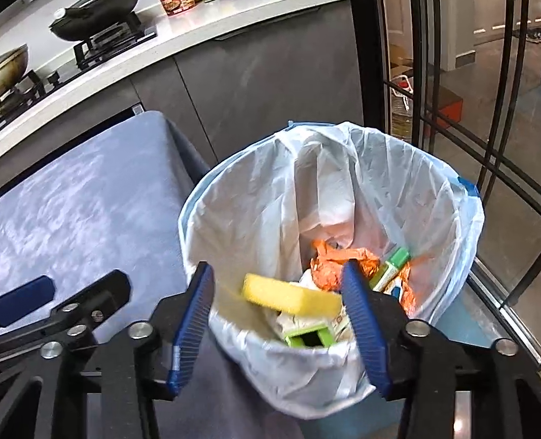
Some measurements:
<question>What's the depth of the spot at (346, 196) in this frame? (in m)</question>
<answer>That's 0.376 m.</answer>
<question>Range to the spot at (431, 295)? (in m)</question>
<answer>It's roughly 0.185 m from the lens.</answer>
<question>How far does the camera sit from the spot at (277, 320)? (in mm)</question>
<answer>Depth: 369 mm.</answer>
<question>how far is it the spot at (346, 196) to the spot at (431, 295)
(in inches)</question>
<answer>I get 8.1 in.</answer>
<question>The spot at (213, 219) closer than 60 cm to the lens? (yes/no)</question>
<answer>Yes.</answer>
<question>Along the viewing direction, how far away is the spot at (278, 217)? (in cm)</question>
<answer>Depth: 37.7 cm.</answer>
